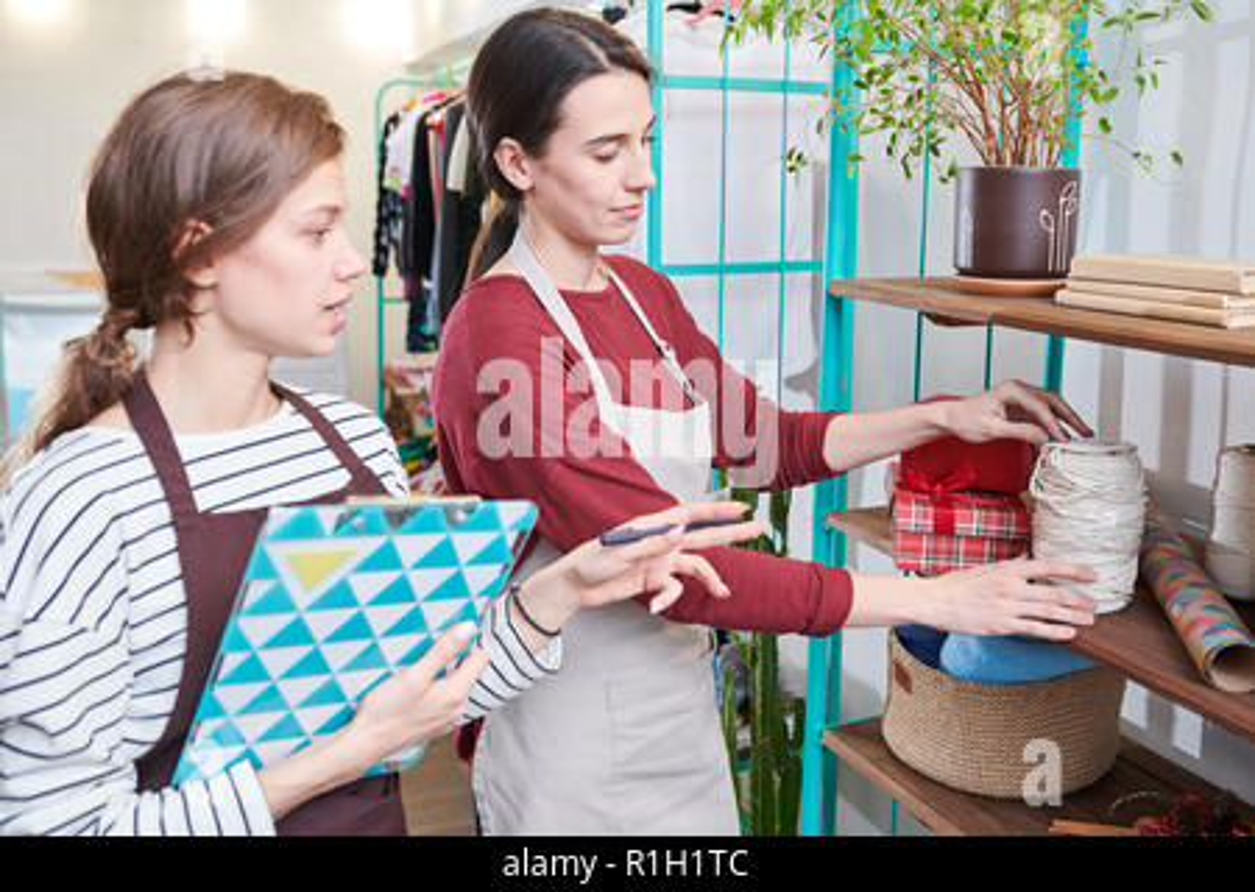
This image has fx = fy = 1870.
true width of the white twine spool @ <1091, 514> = 0.12 meters
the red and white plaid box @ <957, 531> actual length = 0.15 meters
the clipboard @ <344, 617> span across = 0.22 meters
